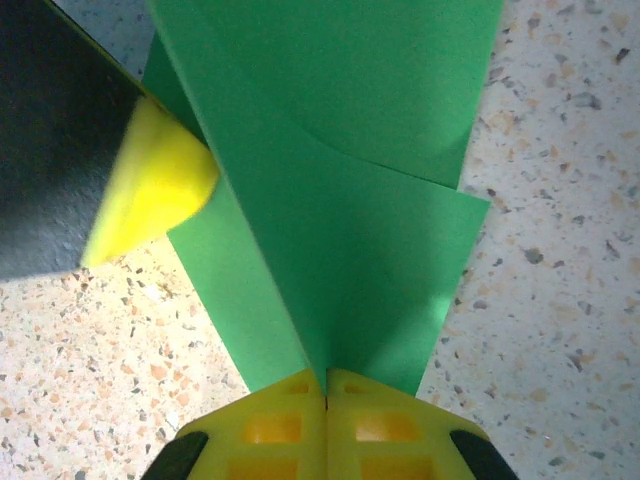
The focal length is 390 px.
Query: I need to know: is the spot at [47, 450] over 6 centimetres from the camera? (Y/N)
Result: Y
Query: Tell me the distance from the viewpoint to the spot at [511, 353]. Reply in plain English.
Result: Looks like 8.8 centimetres.
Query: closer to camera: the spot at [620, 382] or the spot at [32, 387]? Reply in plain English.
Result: Going with the spot at [620, 382].
